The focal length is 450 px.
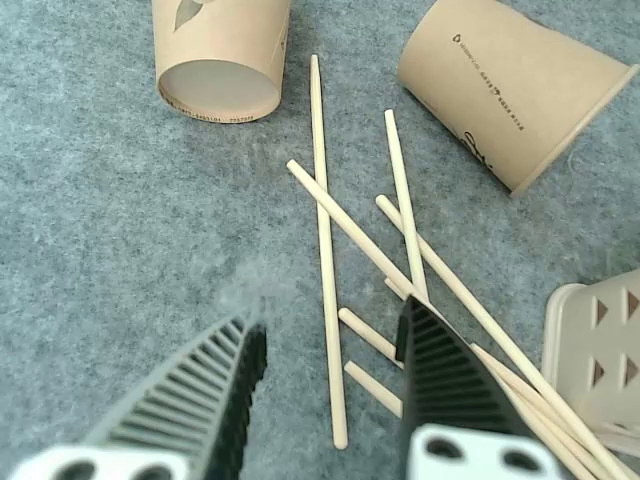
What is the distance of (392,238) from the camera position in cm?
21.1

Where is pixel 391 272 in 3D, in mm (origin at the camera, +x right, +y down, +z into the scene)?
(32, 13, 199)

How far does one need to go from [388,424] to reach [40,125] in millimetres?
204

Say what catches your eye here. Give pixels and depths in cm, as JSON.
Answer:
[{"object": "chopsticks", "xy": [325, 250], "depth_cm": 20.1}]

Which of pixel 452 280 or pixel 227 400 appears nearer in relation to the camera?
pixel 227 400

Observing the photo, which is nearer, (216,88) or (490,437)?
(490,437)

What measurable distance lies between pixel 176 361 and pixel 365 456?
0.362 ft

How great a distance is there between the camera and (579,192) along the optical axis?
0.758 ft

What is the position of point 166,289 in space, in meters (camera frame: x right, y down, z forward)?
(-0.064, 0.020, 0.192)

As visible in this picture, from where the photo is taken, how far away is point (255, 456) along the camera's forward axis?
17.5 centimetres

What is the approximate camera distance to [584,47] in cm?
17.8

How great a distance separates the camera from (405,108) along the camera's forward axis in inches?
9.27

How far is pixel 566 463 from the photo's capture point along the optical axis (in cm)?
17.9

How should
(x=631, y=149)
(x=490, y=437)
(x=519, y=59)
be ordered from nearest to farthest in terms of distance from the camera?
(x=490, y=437), (x=519, y=59), (x=631, y=149)

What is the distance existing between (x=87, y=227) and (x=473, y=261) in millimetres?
174

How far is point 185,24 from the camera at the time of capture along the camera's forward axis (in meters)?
0.18

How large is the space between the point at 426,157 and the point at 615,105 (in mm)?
118

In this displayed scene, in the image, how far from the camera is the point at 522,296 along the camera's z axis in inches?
8.22
